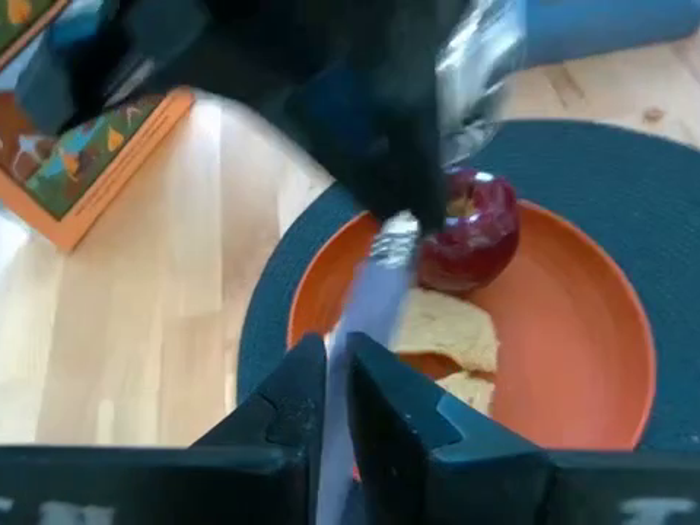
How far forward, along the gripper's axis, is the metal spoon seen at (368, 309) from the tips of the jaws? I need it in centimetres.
1.1
